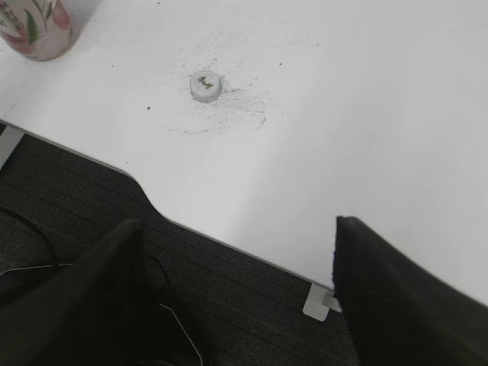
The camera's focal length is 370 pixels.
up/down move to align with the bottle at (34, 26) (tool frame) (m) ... up by 0.050
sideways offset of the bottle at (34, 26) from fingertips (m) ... left by 0.180
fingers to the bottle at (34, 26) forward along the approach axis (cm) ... 26.5
